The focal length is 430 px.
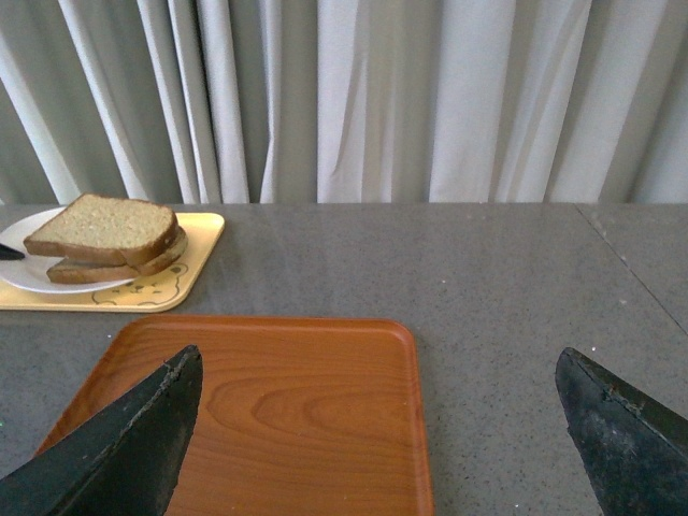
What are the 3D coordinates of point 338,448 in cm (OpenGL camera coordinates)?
(-0.5, -14.8, -34.1)

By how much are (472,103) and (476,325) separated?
31.8cm

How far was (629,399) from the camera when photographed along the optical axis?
0.08 m

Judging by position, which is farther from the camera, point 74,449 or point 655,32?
point 655,32

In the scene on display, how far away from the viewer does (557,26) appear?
52.7cm

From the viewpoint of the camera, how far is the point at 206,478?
0.32 m

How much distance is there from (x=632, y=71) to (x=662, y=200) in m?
0.23

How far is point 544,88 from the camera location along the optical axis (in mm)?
571

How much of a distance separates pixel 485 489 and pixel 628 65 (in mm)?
564

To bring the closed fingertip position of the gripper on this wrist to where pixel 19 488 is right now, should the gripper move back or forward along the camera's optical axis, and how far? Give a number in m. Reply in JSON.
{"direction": "back", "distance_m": 0.041}

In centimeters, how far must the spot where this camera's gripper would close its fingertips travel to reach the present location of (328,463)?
26.7

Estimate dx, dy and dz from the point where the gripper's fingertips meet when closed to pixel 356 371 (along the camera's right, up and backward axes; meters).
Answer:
(0.003, -0.080, -0.308)

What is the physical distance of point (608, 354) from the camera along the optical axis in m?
0.42

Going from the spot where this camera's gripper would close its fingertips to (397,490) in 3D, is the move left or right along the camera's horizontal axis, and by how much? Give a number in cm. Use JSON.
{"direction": "right", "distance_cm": 3.1}

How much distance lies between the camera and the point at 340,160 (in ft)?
2.15

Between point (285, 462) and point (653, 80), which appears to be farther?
point (653, 80)

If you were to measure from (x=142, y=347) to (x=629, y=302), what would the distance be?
1.775 feet

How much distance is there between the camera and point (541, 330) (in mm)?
453

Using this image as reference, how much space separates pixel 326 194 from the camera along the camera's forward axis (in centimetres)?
69.4

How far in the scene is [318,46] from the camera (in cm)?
57.5

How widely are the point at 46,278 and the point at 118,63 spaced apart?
1.071 ft

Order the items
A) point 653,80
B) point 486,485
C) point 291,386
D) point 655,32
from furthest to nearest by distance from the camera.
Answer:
1. point 653,80
2. point 655,32
3. point 291,386
4. point 486,485

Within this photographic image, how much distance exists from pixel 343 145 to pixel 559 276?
0.35 metres

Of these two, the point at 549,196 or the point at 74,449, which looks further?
the point at 549,196

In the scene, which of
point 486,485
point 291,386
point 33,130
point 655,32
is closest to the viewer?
point 486,485

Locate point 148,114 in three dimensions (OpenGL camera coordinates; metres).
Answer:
(-0.306, 0.233, -0.664)

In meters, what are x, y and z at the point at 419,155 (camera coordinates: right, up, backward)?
(0.119, 0.170, -0.675)
